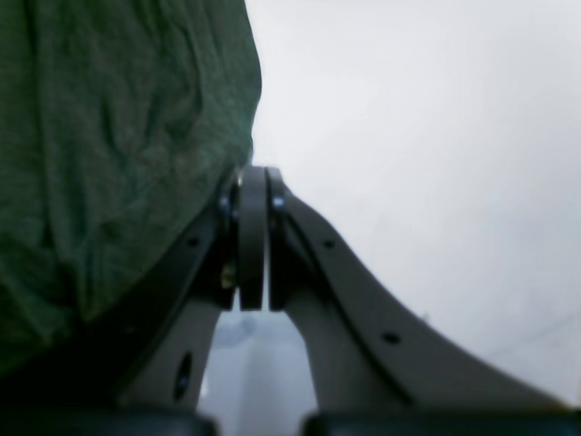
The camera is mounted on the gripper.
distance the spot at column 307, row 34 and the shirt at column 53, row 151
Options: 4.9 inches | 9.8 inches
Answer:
4.9 inches
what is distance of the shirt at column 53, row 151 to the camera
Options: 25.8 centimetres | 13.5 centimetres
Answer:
13.5 centimetres
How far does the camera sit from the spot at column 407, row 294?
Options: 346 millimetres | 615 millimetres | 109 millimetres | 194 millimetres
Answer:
194 millimetres
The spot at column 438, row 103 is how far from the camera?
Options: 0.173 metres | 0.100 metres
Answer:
0.173 metres
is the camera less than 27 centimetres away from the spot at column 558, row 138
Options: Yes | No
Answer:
Yes
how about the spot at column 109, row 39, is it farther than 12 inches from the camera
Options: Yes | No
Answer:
No
